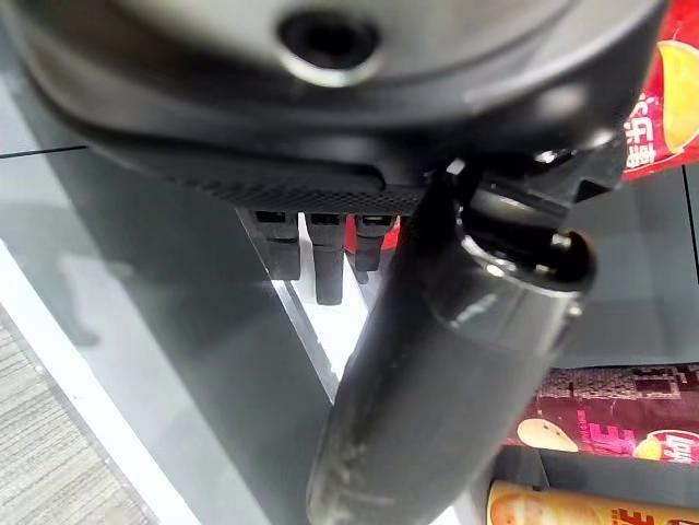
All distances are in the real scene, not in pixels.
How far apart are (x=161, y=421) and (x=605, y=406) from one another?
0.469m

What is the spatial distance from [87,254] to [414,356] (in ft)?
1.507

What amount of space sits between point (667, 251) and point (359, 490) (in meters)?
0.369

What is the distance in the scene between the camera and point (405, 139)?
5.1cm

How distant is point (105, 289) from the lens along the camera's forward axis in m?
0.390

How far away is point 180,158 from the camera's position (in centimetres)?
5.5

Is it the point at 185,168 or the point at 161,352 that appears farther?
the point at 161,352

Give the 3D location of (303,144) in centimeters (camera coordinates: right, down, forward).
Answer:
(-1.0, -2.0, 5.2)

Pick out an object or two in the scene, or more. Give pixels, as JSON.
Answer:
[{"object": "can", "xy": [667, 100]}]

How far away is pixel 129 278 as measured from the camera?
0.411 meters

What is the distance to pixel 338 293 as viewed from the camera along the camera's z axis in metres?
0.170

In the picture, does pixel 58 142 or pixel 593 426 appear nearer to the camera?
pixel 593 426

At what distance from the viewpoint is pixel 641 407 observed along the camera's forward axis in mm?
209

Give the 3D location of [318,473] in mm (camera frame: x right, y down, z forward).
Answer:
(-11, 49, 83)

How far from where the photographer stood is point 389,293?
65mm

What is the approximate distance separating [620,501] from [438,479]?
32.6 cm

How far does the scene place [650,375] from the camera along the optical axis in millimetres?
218
